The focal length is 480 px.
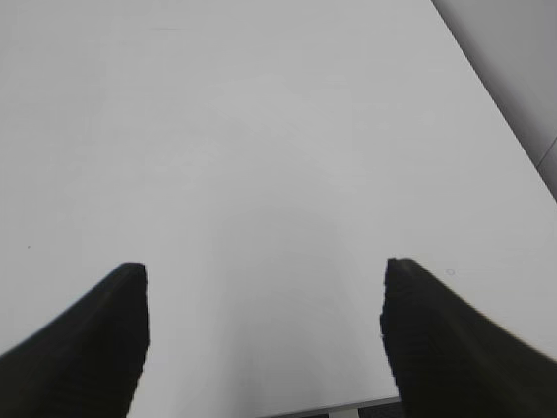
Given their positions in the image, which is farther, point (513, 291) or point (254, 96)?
point (254, 96)

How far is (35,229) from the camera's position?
0.412 meters

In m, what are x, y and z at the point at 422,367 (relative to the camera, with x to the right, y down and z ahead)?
(0.029, 0.032, 0.099)

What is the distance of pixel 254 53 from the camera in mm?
551

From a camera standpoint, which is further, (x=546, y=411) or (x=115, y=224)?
(x=115, y=224)

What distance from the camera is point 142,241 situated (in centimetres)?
40.7

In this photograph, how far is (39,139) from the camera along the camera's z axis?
0.471 meters

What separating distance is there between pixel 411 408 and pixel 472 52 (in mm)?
574

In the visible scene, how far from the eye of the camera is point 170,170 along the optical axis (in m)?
0.452

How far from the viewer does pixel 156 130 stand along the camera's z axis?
1.577 ft

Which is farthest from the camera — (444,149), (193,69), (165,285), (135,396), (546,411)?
(193,69)

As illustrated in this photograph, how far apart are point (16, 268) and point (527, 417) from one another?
1.344 ft

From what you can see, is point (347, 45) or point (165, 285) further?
point (347, 45)

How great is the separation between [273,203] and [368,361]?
156 mm

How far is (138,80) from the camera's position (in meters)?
0.522

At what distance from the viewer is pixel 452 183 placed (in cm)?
44.7

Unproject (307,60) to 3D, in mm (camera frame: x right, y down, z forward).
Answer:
(33, -169, 545)

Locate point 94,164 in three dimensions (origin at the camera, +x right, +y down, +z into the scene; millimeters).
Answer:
(-173, -42, 454)

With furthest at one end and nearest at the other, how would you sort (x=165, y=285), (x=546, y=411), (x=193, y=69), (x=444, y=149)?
(x=193, y=69) → (x=444, y=149) → (x=165, y=285) → (x=546, y=411)

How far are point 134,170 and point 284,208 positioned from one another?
0.482ft

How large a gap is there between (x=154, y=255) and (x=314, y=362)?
154 millimetres

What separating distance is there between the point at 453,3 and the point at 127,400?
64.3 centimetres

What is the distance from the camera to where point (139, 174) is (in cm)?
44.8
